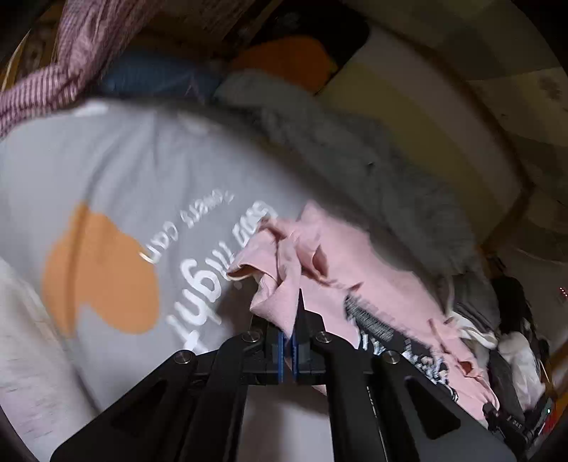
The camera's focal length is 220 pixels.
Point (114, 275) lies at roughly 117 mm from the camera.
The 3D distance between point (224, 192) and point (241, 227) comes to 58 mm.
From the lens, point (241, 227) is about 229 mm away.
